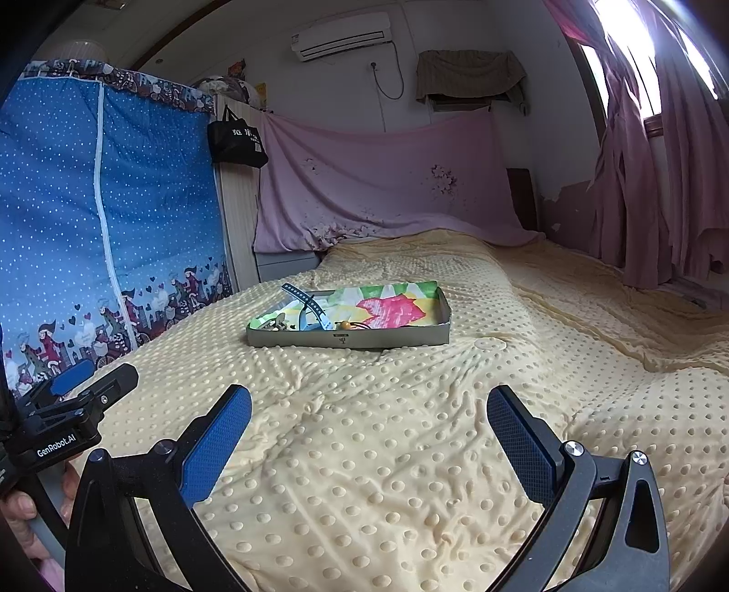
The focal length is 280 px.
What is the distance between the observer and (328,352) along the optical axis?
425mm

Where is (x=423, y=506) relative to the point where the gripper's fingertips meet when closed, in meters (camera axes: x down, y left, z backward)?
(0.114, -0.042, -0.041)

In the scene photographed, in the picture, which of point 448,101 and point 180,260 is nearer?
point 180,260

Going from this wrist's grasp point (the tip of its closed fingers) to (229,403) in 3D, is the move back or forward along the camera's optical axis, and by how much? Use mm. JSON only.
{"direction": "back", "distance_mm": 37}

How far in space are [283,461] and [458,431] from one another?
16.5 centimetres

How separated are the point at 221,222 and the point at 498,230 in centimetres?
158.9

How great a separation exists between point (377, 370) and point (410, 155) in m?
1.790

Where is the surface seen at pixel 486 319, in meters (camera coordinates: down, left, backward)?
(0.023, -0.221, -0.483)

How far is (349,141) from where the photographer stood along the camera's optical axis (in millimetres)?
1755

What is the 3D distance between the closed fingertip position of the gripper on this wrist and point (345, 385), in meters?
0.216

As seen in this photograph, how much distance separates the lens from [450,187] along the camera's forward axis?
1694mm

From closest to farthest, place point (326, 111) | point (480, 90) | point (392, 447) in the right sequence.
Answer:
point (392, 447)
point (480, 90)
point (326, 111)

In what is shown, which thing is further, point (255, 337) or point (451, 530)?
point (255, 337)

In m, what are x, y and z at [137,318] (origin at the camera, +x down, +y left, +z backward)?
(0.043, 0.869, -0.804)

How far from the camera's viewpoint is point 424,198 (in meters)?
1.739

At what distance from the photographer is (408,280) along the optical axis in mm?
818

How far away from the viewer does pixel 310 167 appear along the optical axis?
1792mm

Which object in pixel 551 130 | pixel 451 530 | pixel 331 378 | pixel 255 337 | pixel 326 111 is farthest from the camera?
pixel 326 111

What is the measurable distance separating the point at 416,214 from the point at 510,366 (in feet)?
4.704

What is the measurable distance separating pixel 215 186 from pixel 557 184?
2.005 m

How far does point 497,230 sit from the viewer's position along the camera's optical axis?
1.492 meters

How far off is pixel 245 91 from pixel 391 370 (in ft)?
7.204

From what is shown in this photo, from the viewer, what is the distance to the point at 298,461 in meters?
0.213

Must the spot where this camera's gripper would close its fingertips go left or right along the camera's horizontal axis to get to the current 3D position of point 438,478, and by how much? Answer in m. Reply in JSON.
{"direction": "right", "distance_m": 0.058}

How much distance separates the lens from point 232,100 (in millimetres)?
1322

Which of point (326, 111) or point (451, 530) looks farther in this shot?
point (326, 111)

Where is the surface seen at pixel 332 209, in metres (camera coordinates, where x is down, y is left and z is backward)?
(-0.626, 0.214, -1.709)
